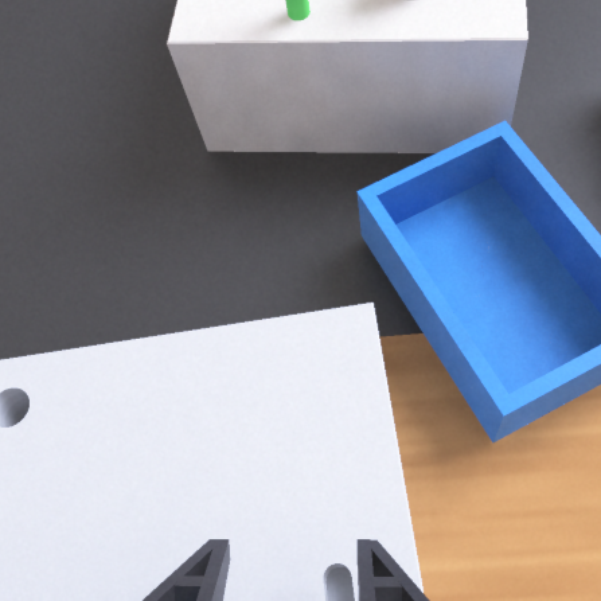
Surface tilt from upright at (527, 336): 90°
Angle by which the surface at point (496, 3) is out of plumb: 90°
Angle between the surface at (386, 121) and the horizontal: 90°
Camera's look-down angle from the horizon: 63°
